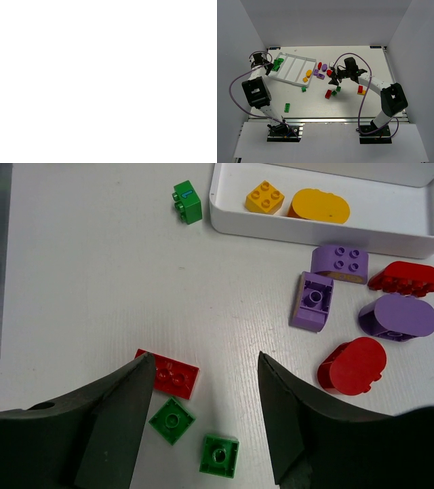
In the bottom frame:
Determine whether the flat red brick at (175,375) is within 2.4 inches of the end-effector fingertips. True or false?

False.

